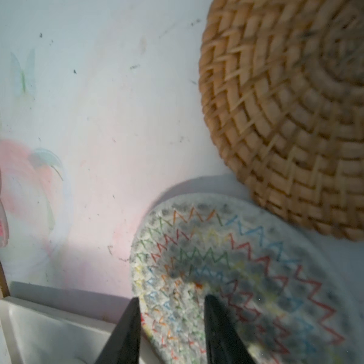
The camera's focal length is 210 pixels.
**If I'm the end effector, what's the offset to the rattan coaster at (330, 110) from my fingertips? Use m. Reply in plain English.**
Should be 0.050 metres to the right, 0.080 metres up and 0.004 metres forward.

